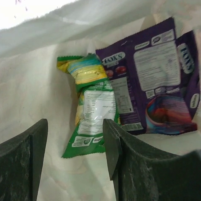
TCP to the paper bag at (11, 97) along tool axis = 0.059 meters
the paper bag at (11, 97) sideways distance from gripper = 0.084 meters left
